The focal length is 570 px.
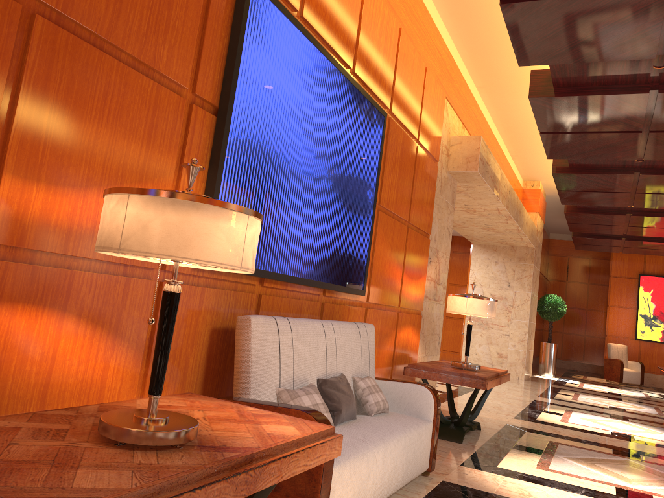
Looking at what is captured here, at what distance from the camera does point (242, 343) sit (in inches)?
105

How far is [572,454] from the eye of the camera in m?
5.08

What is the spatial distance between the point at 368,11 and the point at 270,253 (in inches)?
85.1

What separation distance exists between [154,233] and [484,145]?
5843mm

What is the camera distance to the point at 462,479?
3.83 metres

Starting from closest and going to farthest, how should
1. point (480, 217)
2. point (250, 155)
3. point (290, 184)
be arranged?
1. point (250, 155)
2. point (290, 184)
3. point (480, 217)

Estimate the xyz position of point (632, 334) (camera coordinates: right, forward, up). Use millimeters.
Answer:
(7913, 15128, -2867)

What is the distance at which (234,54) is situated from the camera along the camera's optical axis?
274 centimetres

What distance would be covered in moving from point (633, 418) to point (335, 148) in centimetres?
681

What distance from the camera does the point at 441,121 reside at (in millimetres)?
6191

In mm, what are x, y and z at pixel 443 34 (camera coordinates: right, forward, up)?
(1206, 6230, 2074)

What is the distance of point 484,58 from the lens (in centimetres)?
692

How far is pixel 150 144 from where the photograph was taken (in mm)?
2346

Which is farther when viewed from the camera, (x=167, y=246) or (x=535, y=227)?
(x=535, y=227)

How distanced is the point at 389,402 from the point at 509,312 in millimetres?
8770

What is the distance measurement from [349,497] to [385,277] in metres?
2.54

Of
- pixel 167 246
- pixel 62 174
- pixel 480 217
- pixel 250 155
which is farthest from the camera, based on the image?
pixel 480 217

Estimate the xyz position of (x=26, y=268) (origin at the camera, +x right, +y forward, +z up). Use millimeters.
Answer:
(-998, 1880, -140)

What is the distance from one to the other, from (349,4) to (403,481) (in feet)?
10.0

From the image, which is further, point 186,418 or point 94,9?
point 94,9

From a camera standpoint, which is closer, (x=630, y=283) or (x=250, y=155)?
(x=250, y=155)

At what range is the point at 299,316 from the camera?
3.58 m

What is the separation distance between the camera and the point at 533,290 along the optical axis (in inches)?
485
